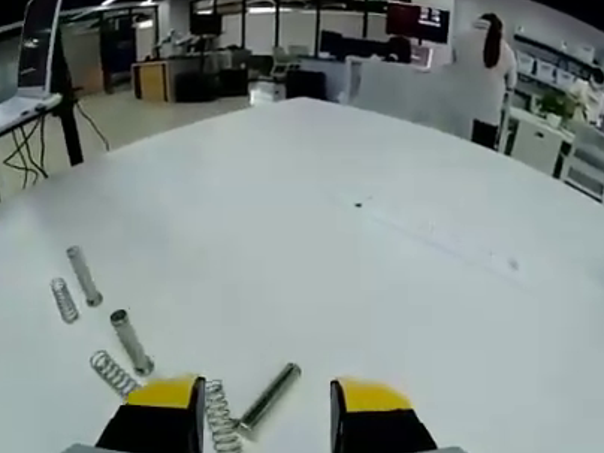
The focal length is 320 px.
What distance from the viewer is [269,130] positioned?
2.194 feet

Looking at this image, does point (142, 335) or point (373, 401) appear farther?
point (142, 335)

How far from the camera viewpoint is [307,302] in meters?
0.26

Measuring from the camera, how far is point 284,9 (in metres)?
4.89

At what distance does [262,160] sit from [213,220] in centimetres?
19.3

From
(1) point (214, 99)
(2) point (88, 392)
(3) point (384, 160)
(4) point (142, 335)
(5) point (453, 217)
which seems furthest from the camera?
(1) point (214, 99)

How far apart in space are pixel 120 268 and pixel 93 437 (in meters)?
0.17

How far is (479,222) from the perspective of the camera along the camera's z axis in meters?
0.41

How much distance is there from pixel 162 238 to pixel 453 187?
0.46 metres

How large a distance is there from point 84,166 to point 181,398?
0.57 meters

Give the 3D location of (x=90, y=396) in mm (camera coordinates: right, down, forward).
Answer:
(-141, 116, 157)

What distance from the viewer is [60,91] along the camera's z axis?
465mm

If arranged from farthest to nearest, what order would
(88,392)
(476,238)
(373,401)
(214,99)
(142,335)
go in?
(214,99) > (476,238) > (142,335) > (88,392) > (373,401)

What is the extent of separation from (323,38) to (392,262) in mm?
5348

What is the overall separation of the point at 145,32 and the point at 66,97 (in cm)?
615.5

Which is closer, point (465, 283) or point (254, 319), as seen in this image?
point (254, 319)

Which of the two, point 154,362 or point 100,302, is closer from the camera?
point 154,362

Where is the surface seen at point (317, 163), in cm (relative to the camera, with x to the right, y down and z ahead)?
(2.7, -10.4, 52.1)

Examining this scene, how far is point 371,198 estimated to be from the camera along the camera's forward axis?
0.43 metres

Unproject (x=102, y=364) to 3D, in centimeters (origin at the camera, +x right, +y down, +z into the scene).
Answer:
(-14.3, 10.0, 18.1)

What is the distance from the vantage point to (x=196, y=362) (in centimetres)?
19.9

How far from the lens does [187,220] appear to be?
349 mm

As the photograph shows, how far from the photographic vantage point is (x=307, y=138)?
63.5 centimetres
